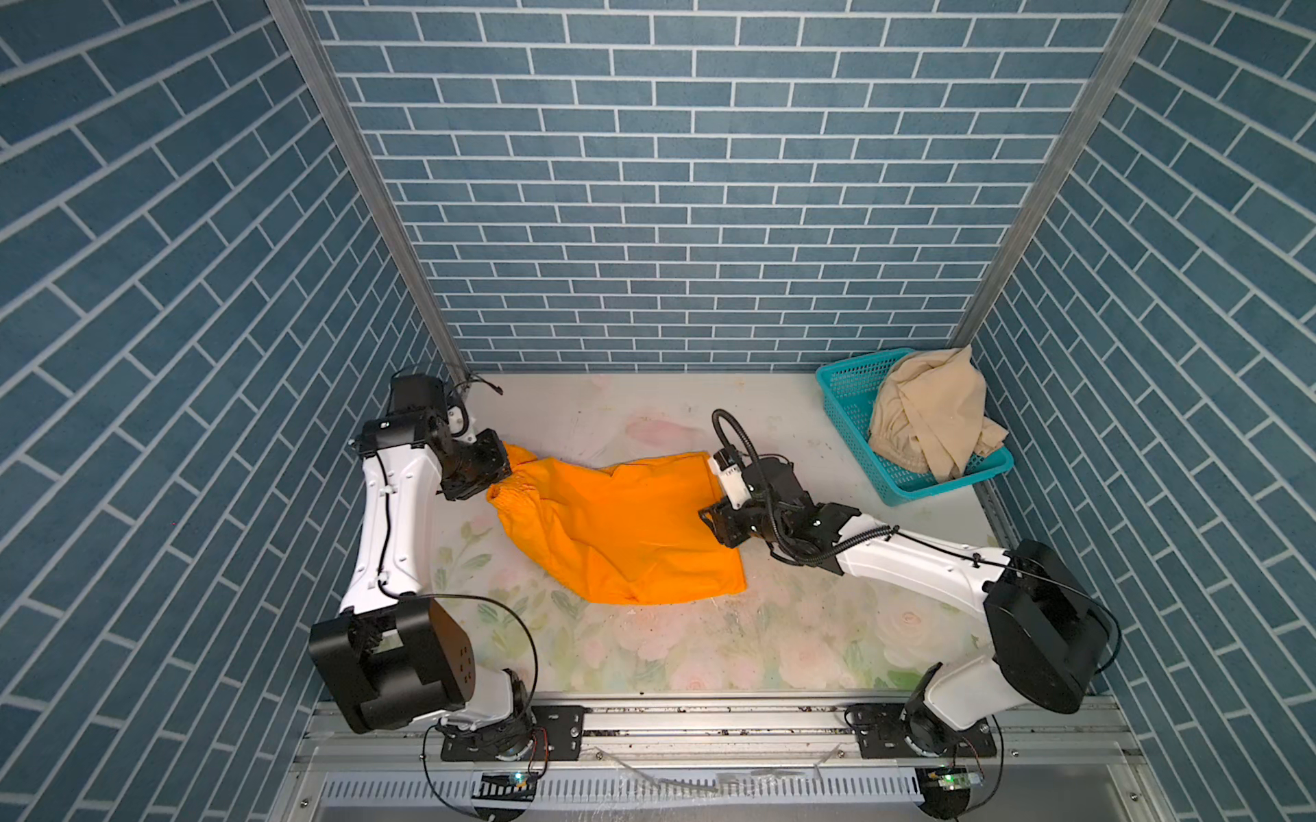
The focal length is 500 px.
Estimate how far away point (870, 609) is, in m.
0.876
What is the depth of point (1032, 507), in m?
0.966
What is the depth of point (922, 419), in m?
1.019
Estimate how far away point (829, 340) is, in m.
1.216
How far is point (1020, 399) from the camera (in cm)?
99.6
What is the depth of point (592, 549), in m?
0.901
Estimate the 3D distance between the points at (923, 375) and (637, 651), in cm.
75.7
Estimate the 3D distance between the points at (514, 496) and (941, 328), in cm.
102.1
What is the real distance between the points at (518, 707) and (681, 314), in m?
0.818
